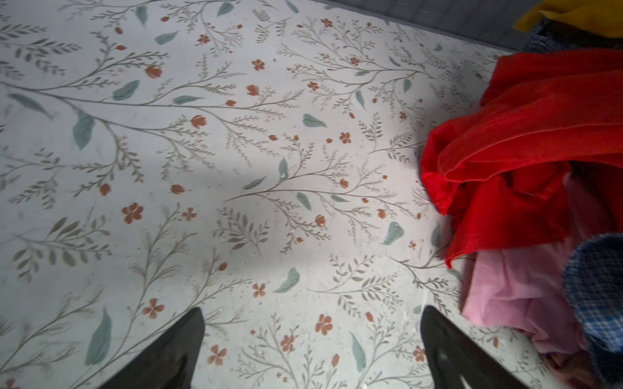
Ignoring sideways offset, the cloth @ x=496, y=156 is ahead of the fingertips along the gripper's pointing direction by 13.6 cm.
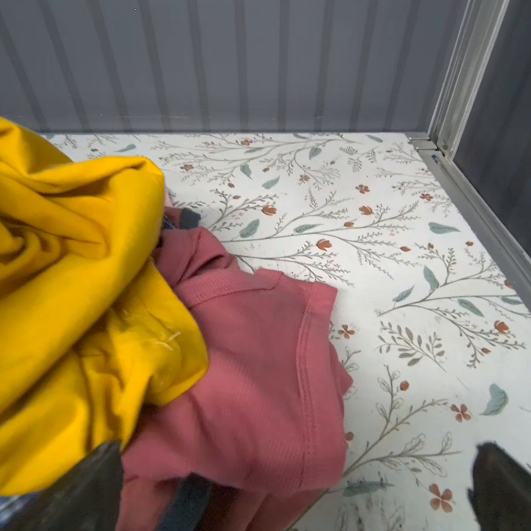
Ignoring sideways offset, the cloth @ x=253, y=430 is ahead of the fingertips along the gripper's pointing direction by 3.8 cm.
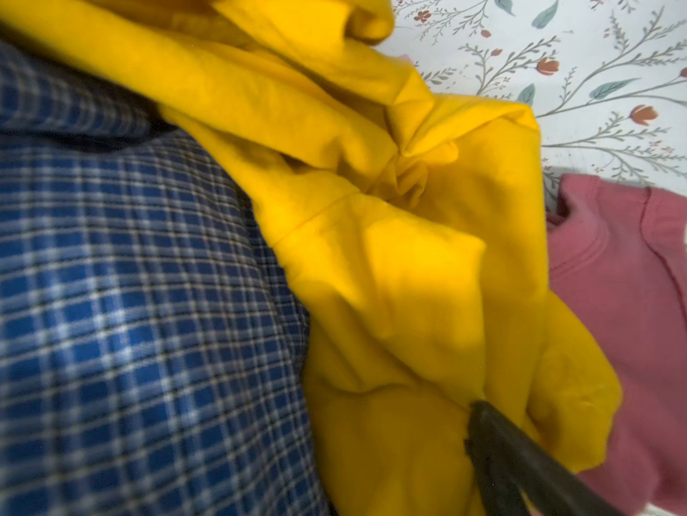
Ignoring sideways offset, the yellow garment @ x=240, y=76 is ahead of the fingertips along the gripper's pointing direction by 3.2 cm.
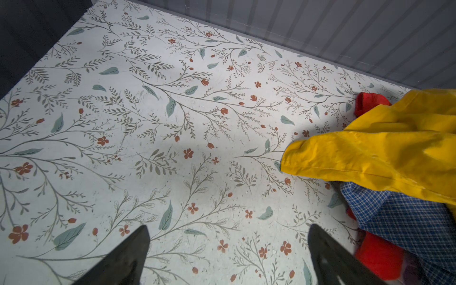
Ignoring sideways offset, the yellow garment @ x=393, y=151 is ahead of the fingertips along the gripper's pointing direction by 13.8 cm.
